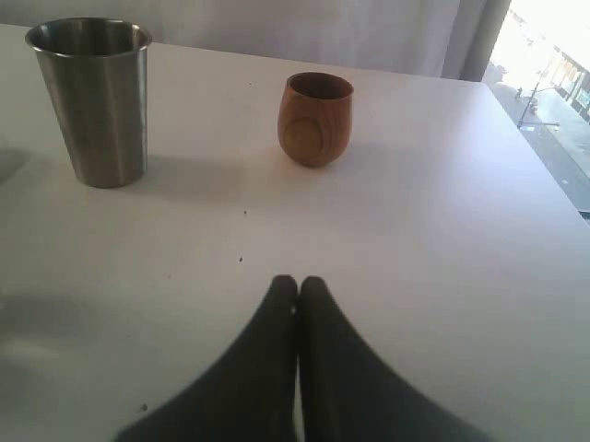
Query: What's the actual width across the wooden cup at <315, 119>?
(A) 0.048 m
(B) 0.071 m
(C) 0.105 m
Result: B
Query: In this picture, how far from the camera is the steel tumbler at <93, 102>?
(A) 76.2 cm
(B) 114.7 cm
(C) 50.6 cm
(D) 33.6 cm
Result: D
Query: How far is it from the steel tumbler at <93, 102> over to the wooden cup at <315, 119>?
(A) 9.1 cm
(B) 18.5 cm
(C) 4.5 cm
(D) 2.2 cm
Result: B
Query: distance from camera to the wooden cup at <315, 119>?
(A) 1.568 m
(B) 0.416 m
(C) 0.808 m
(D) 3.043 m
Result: B
